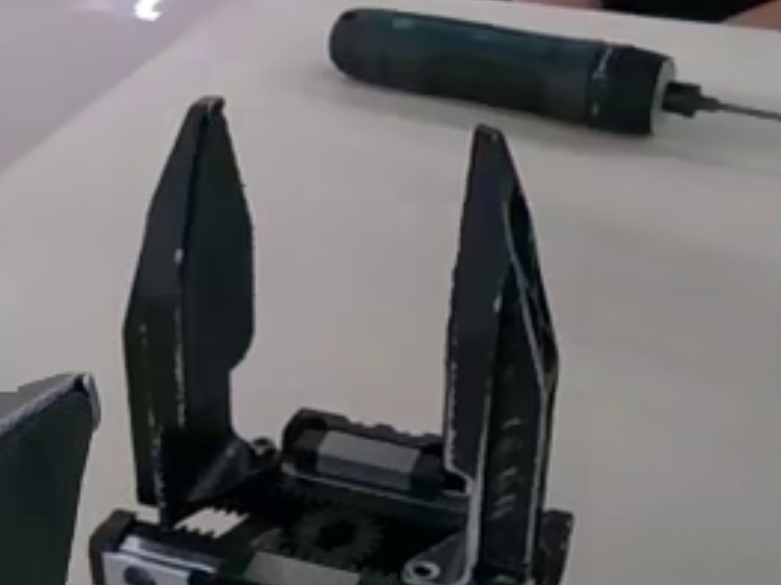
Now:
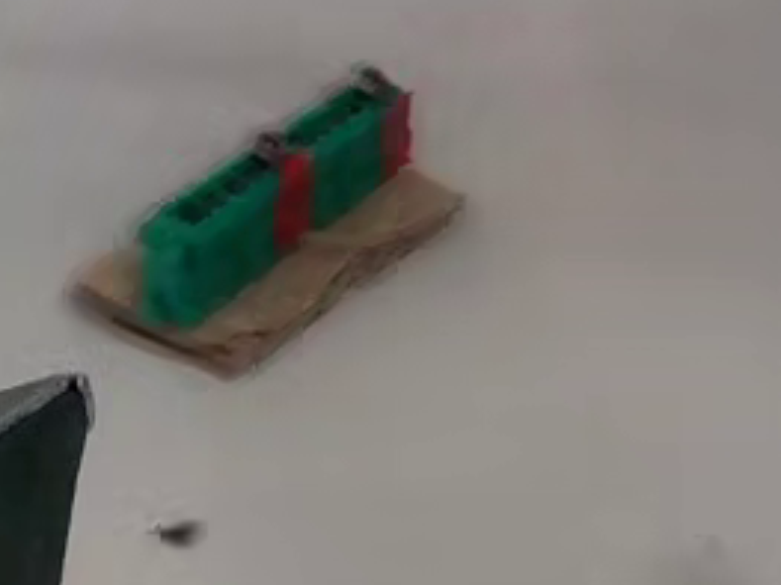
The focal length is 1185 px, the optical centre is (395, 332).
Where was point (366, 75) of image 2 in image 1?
out of view
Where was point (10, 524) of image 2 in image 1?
on the gripper
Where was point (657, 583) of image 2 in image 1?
out of view
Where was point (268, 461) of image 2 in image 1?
out of view
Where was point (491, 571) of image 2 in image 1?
out of view
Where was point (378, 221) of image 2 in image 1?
out of view
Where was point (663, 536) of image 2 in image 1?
out of view
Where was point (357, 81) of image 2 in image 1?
out of view
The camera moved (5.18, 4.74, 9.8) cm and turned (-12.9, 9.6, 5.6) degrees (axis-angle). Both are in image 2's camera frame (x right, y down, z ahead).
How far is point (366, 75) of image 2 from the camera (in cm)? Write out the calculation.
Match in image 1: out of view, so can't triangulate
Estimated depth ≈ 17.2 cm
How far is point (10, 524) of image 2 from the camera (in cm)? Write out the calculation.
Match in image 1: it moves with the camera, so can't triangulate
Estimated depth ≈ 8.4 cm
